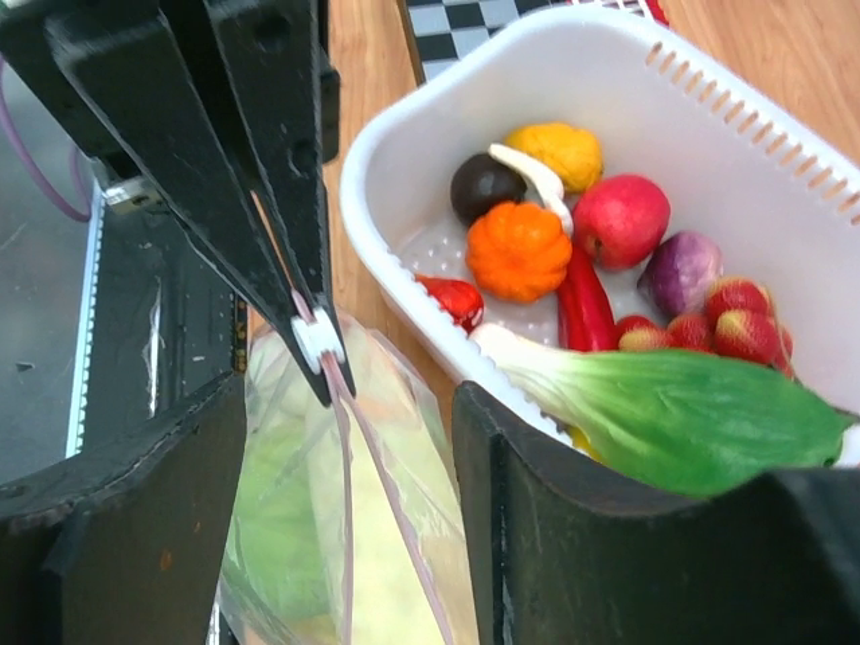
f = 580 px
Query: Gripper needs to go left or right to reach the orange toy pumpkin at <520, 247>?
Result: right
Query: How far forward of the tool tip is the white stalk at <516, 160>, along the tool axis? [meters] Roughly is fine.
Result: 0.31 meters
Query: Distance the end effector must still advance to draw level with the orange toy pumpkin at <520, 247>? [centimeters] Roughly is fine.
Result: 24 centimeters
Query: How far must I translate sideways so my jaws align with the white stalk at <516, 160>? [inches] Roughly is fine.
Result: right 5 inches
